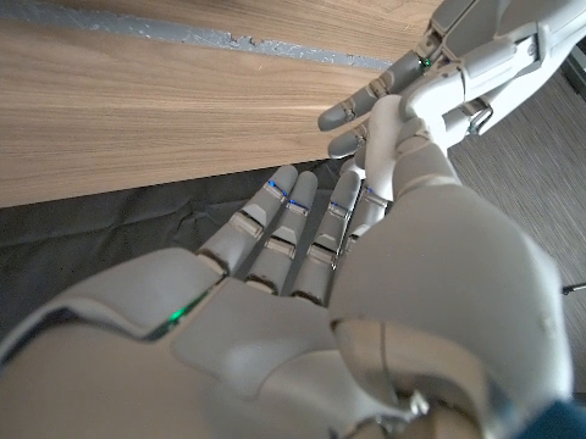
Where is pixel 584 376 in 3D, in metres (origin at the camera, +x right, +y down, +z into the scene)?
(1.566, 0.780, 1.254)

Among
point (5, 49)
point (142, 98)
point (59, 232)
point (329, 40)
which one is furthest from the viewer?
point (59, 232)

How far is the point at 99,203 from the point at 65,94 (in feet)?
0.626

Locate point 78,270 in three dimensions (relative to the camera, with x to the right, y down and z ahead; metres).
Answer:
(-0.305, 0.069, 0.430)

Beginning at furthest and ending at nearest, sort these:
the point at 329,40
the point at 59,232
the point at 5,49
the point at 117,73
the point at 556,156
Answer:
the point at 556,156
the point at 59,232
the point at 329,40
the point at 117,73
the point at 5,49

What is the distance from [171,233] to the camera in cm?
51.3

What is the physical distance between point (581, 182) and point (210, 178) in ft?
5.592

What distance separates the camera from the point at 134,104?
32.9cm

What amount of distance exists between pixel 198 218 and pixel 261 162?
0.158 metres

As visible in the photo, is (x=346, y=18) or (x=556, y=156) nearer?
(x=346, y=18)

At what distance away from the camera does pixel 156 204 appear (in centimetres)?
51.0

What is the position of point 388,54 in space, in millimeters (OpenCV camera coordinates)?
(163, -257, 448)

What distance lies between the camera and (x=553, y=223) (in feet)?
4.165

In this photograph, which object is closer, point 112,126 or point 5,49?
point 5,49

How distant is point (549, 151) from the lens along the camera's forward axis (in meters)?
1.256

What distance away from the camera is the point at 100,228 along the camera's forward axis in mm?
463

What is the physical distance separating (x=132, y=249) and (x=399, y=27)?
1.743 ft

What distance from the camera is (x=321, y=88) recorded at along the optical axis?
0.447m

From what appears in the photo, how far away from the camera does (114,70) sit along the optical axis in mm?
290

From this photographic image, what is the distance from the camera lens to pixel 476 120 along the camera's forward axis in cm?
17.5

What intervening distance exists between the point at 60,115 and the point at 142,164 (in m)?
0.111

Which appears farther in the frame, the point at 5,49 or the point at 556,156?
the point at 556,156

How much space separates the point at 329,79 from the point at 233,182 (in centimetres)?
25.6
